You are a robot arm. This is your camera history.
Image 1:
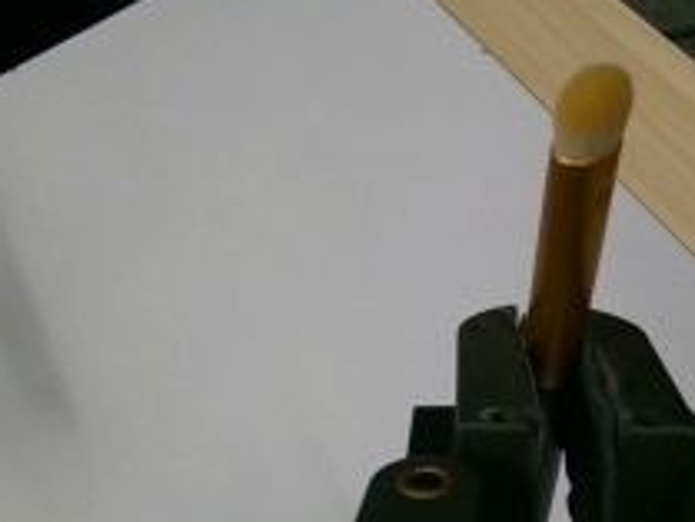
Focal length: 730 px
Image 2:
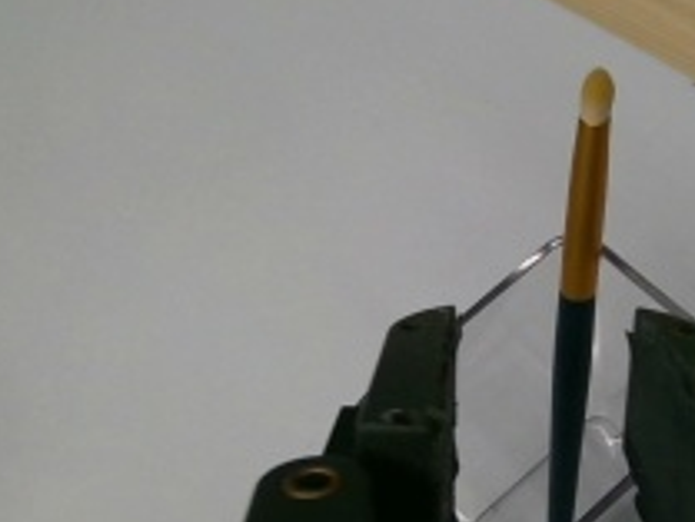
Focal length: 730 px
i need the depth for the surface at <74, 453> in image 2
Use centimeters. 28.5
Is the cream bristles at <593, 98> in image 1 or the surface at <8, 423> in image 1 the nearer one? cream bristles at <593, 98> in image 1
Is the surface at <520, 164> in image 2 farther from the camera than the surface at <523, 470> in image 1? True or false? true
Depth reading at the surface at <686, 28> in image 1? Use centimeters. 136.2
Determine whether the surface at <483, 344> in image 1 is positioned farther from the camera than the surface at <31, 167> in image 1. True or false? false
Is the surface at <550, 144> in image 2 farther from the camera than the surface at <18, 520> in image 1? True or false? false
